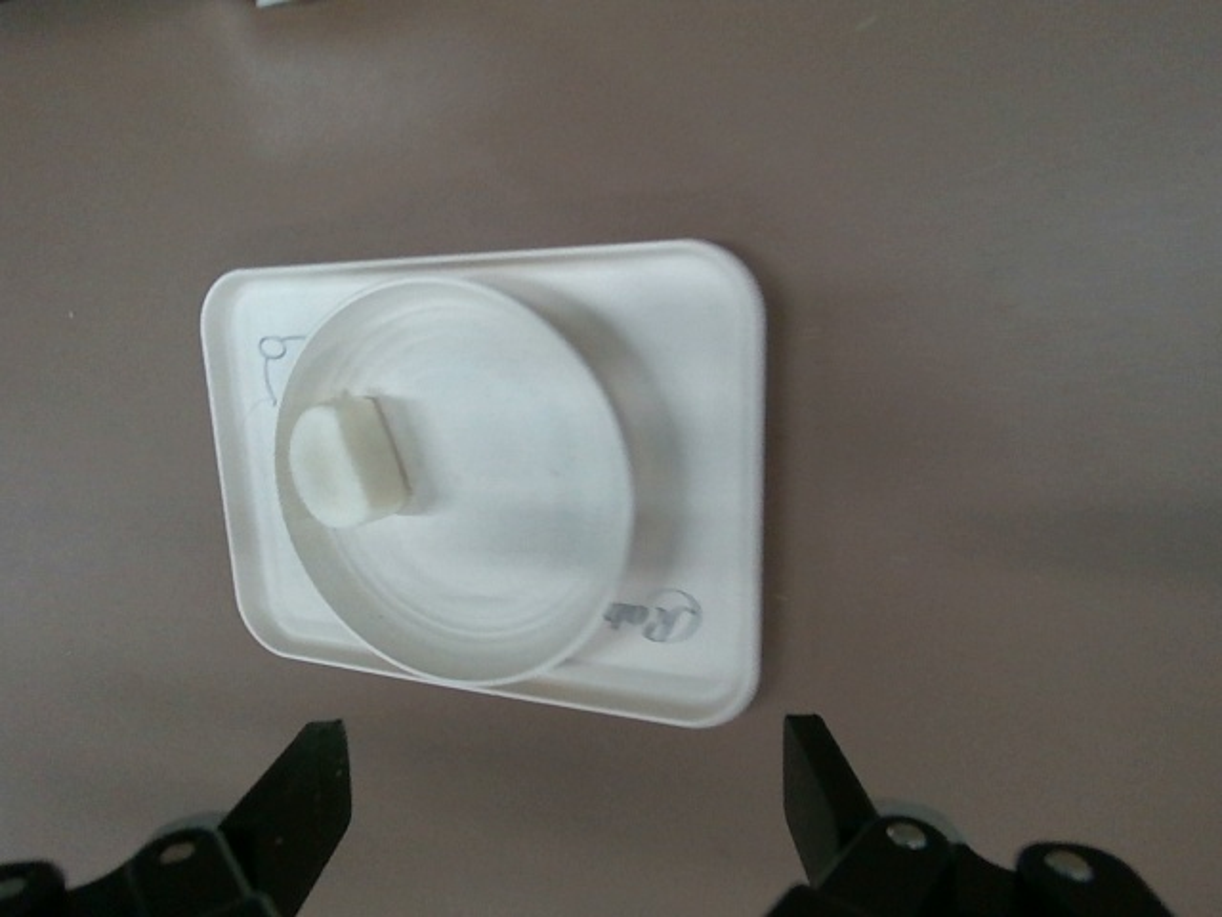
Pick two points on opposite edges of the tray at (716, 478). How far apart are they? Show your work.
Actual size ≈ 21.7 cm
Opposite edges: (483, 255), (483, 692)
Apparent size = 692 − 255 = 437 px
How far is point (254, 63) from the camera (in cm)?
37.3
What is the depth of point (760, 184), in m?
0.298
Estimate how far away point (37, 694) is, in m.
0.546
